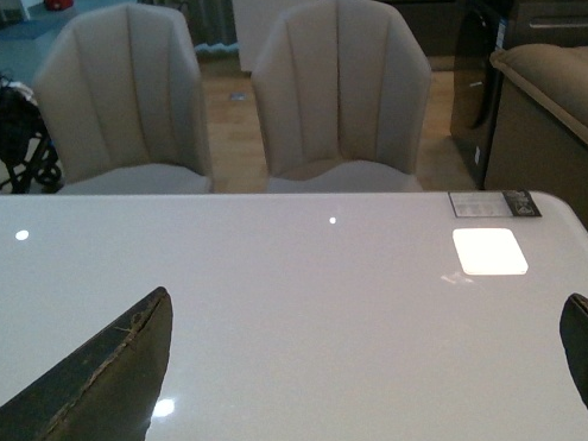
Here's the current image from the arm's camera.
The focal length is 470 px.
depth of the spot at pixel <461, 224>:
0.742 meters
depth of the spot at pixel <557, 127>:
1.341 meters
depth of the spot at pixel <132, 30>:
1.237 meters
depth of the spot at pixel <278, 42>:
1.158 meters
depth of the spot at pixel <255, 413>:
0.489 meters
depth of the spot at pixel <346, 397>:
0.498 meters
